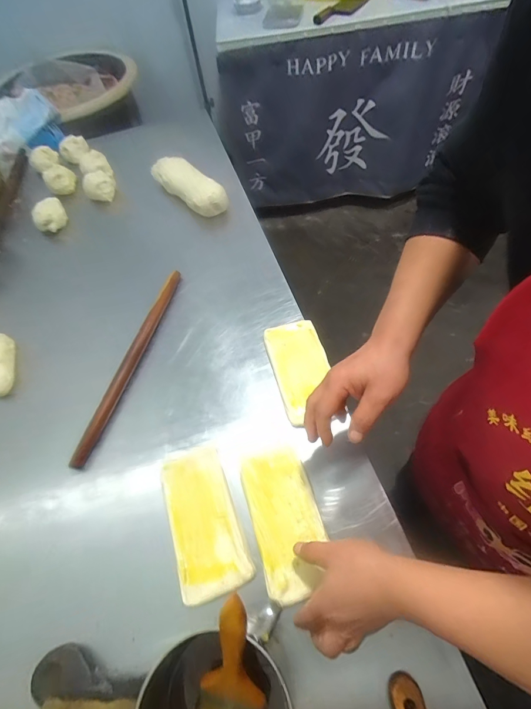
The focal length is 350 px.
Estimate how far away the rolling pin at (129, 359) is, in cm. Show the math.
Edge pixels: (179, 272), (73, 470)
Real size ≈ 38.9 cm
Size in pixels = √((179 - 73)² + (470 - 272)²) = 225 px
Distance from the camera = focal length × real size / size in pixels = 350 × 38.9 / 225 = 60.5 cm
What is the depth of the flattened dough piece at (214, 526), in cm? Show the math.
Edge pixels: (180, 452), (226, 594)
Real size ≈ 20.1 cm
Size in pixels = √((226 - 180)² + (594 - 452)²) = 149 px
Distance from the camera = focal length × real size / size in pixels = 350 × 20.1 / 149 = 47.2 cm
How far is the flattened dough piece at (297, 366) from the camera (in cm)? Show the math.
Edge pixels: (270, 328), (301, 427)
Real size ≈ 17.0 cm
Size in pixels = √((301 - 270)² + (427 - 328)²) = 104 px
Distance from the camera = focal length × real size / size in pixels = 350 × 17.0 / 104 = 57.2 cm
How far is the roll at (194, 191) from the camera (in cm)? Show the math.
Edge pixels: (156, 161), (226, 211)
Real size ≈ 20.2 cm
Size in pixels = √((226 - 156)² + (211 - 161)²) = 86 px
Distance from the camera = focal length × real size / size in pixels = 350 × 20.2 / 86 = 82.2 cm
